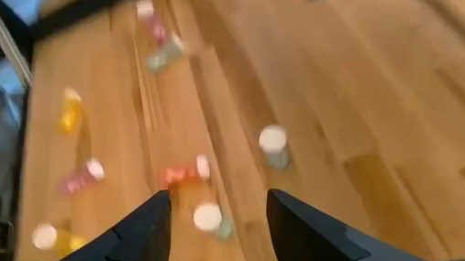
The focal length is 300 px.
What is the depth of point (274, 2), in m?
0.460
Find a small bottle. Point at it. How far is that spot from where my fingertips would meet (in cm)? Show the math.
Where the fingertips would meet: pixel (225, 200), depth ≈ 10.9 cm
Small bottle: pixel (72, 99), depth ≈ 50.0 cm
Ahead = object depth - fingertip depth = 50.0 - 10.9 = 39.1 cm
Right of the fingertips ≈ -21.9 cm
Down from the fingertips ≈ -10.4 cm
Straight-line distance = √(ahead² + right² + down²) = √(39.1² + (-21.9)² + (-10.4)²) = 46.0 cm
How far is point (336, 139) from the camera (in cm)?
33.6
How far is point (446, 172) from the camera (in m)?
0.286
